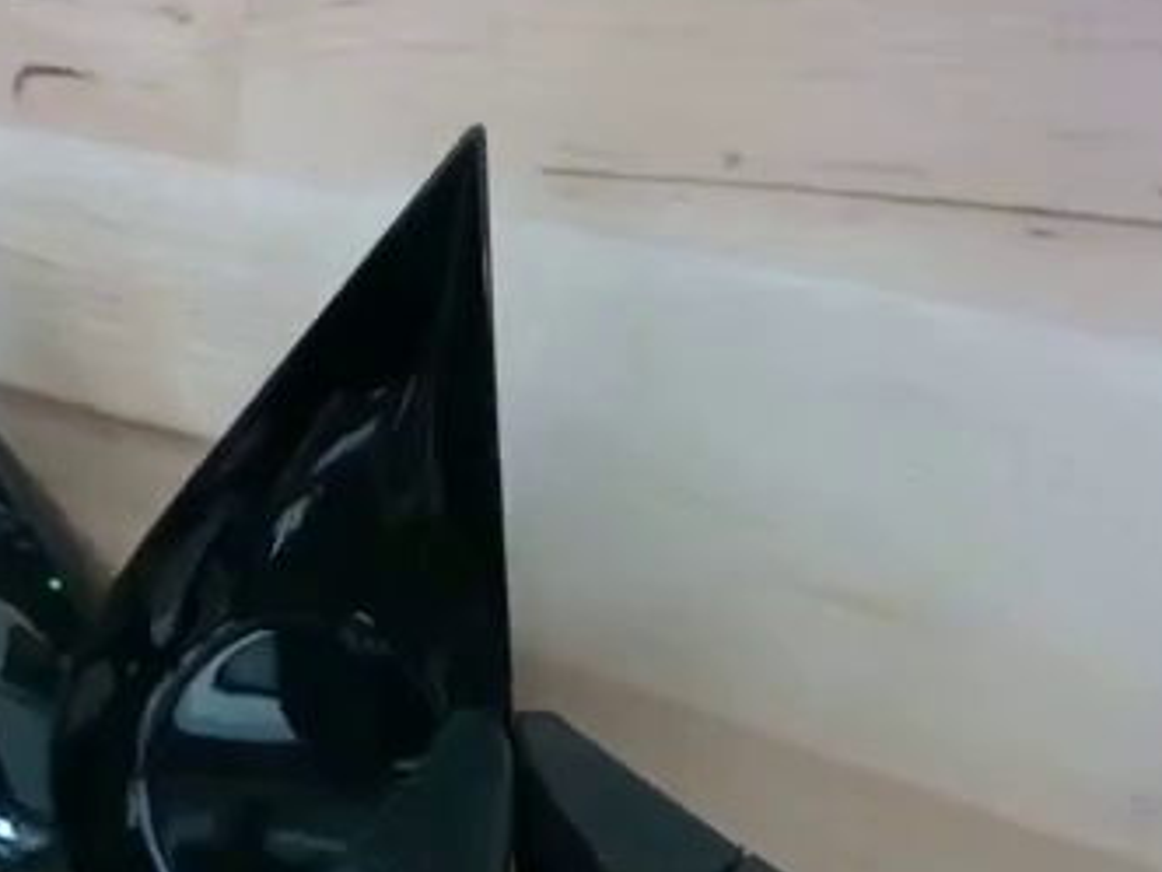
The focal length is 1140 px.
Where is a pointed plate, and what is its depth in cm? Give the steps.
Location: (302, 625)
Opposite edges: (201, 468), (503, 712)
Apparent span = sqrt((503 - 201)^2 + (712 - 468)^2) = 388 px
True span ≈ 3.5 cm
Depth = focal length * true span / apparent span = 1140 * 3.5 / 388 = 10.3 cm
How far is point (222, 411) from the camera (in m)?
0.135
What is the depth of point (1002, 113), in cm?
9.4
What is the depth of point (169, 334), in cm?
13.7
